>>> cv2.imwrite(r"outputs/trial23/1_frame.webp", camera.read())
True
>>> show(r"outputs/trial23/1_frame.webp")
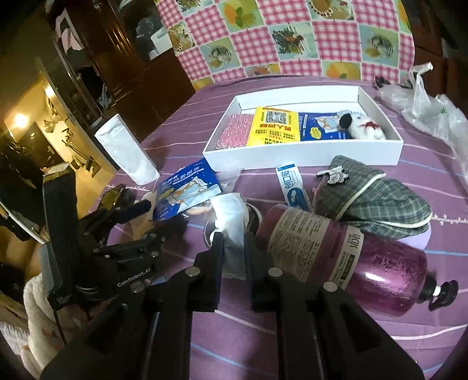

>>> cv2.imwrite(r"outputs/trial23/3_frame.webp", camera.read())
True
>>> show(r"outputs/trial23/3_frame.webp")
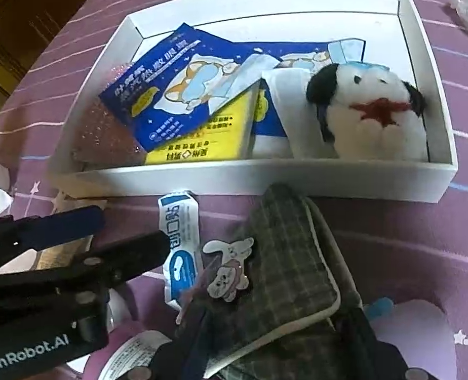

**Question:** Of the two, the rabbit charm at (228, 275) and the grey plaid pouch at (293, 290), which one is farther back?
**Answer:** The rabbit charm

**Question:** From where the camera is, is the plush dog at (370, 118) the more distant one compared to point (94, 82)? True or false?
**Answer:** False

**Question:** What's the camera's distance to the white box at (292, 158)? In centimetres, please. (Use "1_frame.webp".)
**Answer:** 20.8 cm

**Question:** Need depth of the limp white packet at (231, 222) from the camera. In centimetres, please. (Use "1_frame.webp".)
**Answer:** 12.9 cm

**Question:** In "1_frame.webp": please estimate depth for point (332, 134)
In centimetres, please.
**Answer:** 22.5 cm

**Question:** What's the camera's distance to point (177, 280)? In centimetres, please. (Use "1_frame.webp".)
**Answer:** 7.1 cm

